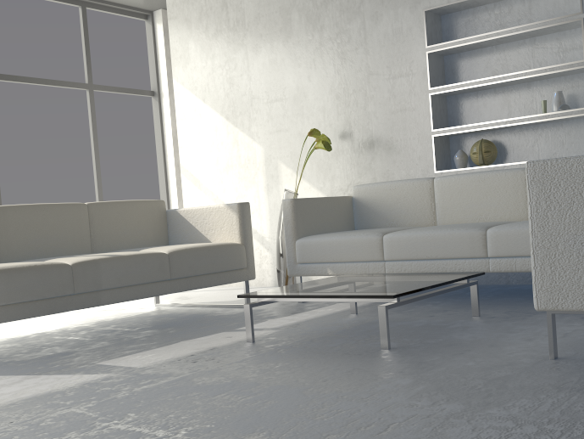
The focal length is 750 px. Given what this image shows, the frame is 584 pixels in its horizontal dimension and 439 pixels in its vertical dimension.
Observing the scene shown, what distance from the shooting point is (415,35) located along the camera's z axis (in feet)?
15.2

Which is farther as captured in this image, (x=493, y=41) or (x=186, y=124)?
(x=186, y=124)

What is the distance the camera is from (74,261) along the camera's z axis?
3354 mm

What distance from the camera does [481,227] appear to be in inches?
141

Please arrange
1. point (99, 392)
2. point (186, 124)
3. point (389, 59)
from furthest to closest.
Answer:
point (186, 124) → point (389, 59) → point (99, 392)

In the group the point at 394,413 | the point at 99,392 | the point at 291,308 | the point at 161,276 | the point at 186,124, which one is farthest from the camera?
the point at 186,124

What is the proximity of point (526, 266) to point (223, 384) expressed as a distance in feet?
5.72

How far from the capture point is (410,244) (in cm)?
375

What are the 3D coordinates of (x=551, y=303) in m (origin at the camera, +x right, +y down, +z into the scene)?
(0.75, 0.24, 2.15)

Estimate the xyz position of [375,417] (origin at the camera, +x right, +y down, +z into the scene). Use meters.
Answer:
(0.20, 0.47, 1.75)

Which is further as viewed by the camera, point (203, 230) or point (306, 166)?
point (306, 166)

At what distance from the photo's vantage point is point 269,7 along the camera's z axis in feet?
17.4

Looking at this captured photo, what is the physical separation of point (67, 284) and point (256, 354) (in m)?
1.03

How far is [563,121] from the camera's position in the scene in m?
4.31

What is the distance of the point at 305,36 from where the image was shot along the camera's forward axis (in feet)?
16.8

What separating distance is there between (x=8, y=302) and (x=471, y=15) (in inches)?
125

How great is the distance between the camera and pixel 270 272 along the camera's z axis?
5429 millimetres

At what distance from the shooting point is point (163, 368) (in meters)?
2.60

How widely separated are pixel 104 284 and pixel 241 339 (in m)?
0.75

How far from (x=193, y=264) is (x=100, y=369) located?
125 cm

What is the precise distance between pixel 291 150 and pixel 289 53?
2.17 feet

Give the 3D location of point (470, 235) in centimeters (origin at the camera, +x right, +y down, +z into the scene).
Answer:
(85, 8, 356)

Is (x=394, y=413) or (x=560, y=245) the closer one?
(x=394, y=413)
